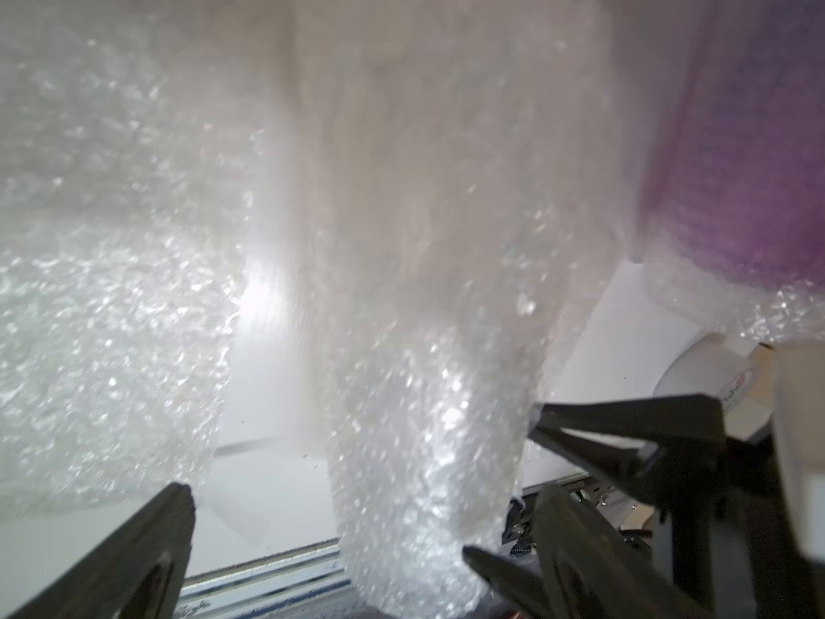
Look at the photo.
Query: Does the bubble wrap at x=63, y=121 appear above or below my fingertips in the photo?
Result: above
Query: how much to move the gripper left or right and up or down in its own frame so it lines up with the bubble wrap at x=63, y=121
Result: left 0.093 m / up 0.085 m
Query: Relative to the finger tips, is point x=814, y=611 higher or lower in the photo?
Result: lower
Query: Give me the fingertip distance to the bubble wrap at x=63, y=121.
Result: about 0.139 m
